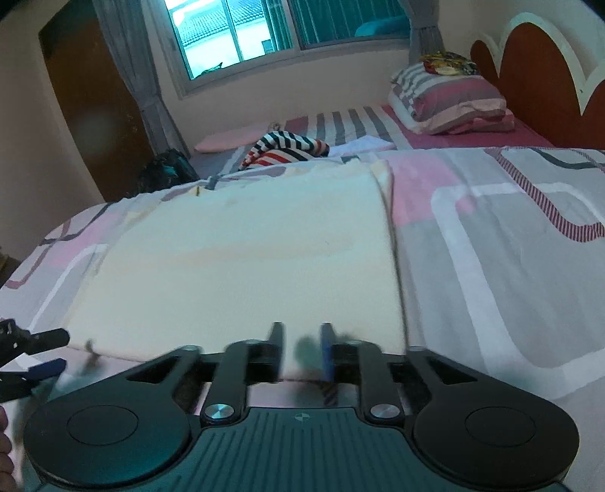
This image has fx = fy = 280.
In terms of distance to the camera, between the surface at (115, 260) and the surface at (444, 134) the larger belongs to the surface at (444, 134).
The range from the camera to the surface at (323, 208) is 30.4cm.
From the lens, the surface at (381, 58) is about 138.6cm away.
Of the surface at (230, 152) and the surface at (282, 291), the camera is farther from the surface at (230, 152).
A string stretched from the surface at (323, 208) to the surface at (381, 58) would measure 170.2cm.
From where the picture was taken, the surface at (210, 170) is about 133.3cm away.
